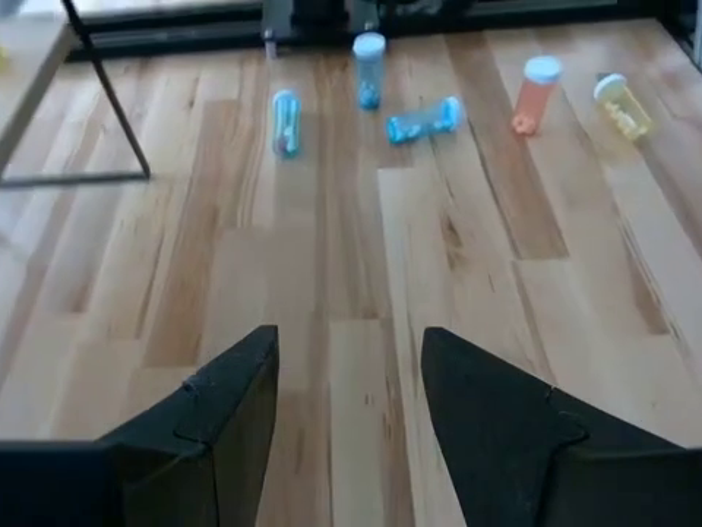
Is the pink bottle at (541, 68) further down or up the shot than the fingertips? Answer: The pink bottle at (541, 68) is further up in the shot.
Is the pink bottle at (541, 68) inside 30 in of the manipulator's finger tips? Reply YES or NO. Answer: YES
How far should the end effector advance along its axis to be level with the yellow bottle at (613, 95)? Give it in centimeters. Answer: The yellow bottle at (613, 95): 34.7 cm.
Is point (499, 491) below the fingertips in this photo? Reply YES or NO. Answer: YES.
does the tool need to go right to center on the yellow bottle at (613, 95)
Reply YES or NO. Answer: YES
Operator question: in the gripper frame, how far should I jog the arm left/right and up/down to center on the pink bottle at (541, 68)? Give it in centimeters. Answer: It's 16.5 cm to the right and 7.6 cm up in the gripper's frame.
